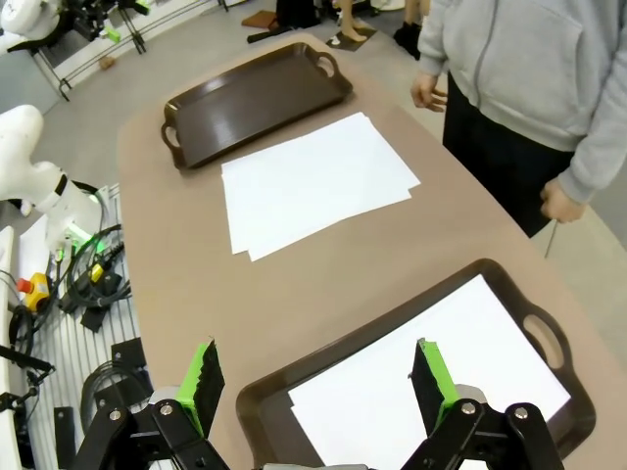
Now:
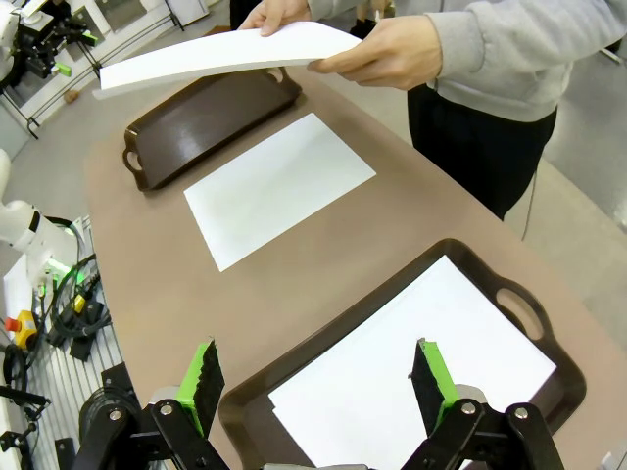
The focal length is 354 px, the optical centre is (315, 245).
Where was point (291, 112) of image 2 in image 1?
[339, 108]
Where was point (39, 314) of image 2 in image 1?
[53, 279]
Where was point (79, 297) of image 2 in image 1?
[98, 266]
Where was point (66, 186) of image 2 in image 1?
[92, 152]
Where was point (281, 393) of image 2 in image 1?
[302, 391]
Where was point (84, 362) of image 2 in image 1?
[95, 333]
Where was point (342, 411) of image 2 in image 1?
[361, 417]
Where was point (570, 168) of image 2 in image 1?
[597, 200]
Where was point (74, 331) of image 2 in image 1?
[88, 300]
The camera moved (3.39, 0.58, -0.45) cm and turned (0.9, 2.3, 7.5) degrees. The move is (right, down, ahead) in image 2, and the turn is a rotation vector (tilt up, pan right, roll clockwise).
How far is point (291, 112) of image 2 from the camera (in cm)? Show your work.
In image 1: (339, 108)
Lens distortion: too large to triangulate
Estimated depth: about 68.9 cm
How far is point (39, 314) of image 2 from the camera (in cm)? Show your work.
In image 1: (53, 279)
Lens distortion: too large to triangulate
Estimated depth: about 75.8 cm
